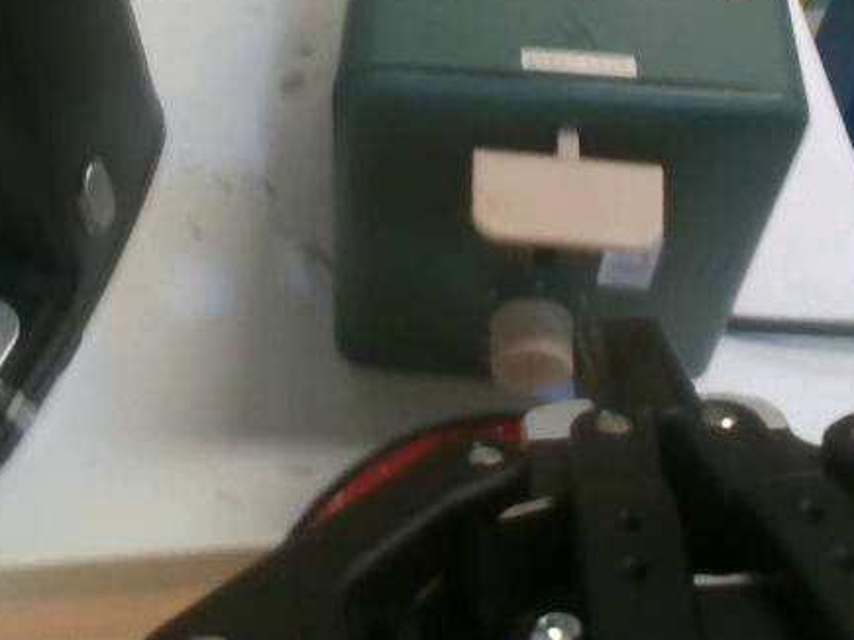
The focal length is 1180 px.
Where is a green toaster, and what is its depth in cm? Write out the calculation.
Pixel: (570, 126)
Edges: (342, 54), (796, 54)
Size in the image = 796 − 342 = 454 px
Physical size ≈ 12.1 cm
Distance from the camera = focal length × physical size / size in the image = 1180 × 12.1 / 454 = 31.4 cm
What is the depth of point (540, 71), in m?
0.31
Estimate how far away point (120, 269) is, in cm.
45.2
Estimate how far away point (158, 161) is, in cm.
48.0
